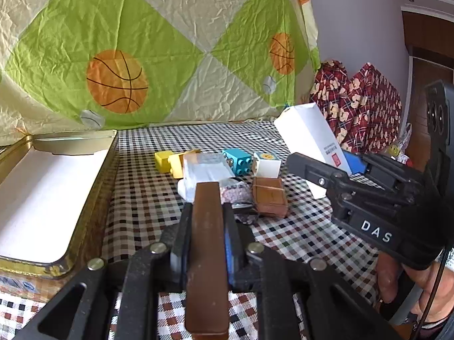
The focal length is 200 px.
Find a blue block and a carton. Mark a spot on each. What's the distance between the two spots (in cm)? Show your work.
Blue block: at (239, 161), depth ≈ 30.4 cm
Carton: at (309, 133), depth ≈ 14.6 cm
Offset in the image plane ≈ 4.1 cm
Depth offset = 30.4 − 14.6 = 15.8 cm
Distance = √(offset in the image plane² + depth offset²) = √(4.1² + 15.8²) = 16.3 cm
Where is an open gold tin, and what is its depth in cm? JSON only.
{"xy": [93, 196], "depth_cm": 15.3}
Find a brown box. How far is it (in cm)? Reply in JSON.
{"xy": [269, 201], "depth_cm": 22.2}
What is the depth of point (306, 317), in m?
0.048
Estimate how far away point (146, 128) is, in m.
0.525
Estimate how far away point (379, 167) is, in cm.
13.4
